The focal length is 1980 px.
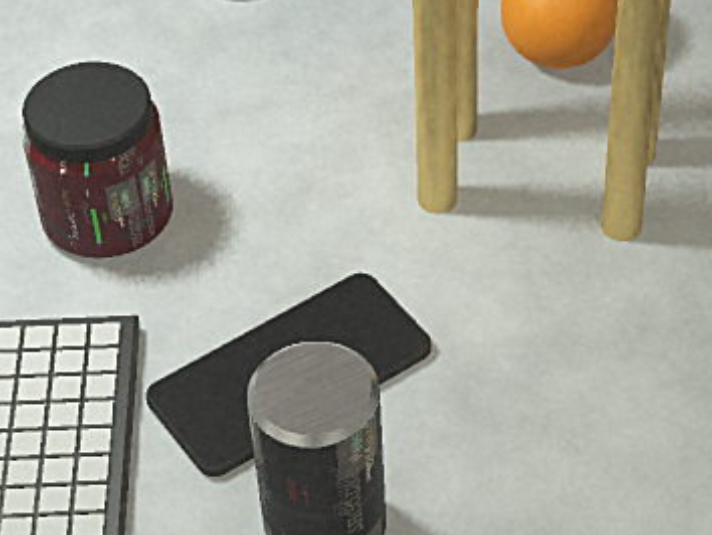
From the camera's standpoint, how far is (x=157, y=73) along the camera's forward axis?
132.3 centimetres

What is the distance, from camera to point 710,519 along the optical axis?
1069 mm

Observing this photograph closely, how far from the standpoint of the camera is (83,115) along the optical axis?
1.158 metres

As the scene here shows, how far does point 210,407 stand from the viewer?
1124 mm

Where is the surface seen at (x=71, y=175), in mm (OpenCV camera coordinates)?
(-165, -53, 1154)

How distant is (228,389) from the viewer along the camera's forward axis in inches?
44.59

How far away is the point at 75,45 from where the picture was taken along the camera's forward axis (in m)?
1.345

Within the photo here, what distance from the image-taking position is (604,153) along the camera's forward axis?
125.7cm

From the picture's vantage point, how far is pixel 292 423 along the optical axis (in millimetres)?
972

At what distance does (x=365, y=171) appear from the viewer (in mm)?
1254

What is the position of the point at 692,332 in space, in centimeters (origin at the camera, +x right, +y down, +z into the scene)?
(19.8, 3.9, 115.6)

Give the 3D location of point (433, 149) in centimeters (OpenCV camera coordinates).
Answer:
(4.6, -7.1, 118.6)
